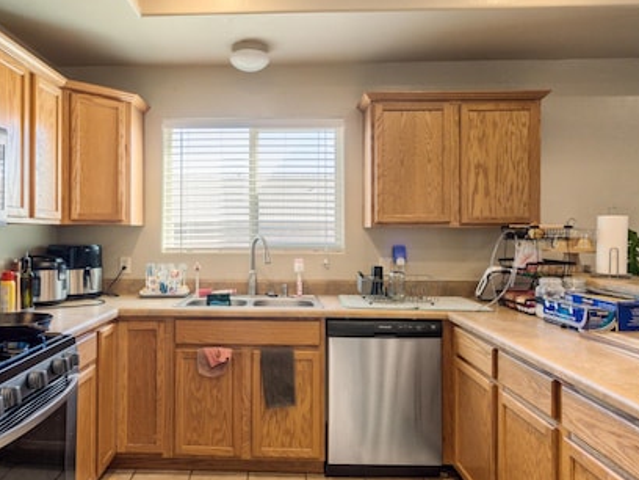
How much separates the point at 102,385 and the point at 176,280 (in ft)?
2.71

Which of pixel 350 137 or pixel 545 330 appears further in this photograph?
pixel 350 137

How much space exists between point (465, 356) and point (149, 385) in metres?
1.66

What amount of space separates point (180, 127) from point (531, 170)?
2259 mm

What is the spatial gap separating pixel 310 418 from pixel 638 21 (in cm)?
275

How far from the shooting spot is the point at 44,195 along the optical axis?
2.29 meters

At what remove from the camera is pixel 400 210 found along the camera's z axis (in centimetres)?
291

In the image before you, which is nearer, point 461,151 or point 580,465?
point 580,465

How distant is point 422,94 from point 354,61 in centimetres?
56

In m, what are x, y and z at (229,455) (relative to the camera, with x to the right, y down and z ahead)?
(-0.49, 1.16, 2.47)

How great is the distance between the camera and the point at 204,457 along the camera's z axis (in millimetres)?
2471

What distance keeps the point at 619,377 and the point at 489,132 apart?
1758mm

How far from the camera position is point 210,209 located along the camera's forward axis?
3.15 m

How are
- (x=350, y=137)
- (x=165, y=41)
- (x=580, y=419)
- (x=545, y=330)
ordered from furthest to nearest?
(x=350, y=137), (x=165, y=41), (x=545, y=330), (x=580, y=419)

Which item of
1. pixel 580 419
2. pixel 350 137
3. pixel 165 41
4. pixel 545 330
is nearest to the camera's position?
pixel 580 419

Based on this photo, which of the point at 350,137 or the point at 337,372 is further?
the point at 350,137

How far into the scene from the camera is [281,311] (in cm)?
251

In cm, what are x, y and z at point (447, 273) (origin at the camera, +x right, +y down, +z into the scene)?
(83, 22, 323)

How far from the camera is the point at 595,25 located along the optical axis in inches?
106

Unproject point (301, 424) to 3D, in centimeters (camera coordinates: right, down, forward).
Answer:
(-11, 99, 252)

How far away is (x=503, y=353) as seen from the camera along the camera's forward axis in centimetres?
205

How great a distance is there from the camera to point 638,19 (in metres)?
2.64

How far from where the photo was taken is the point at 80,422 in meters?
2.01
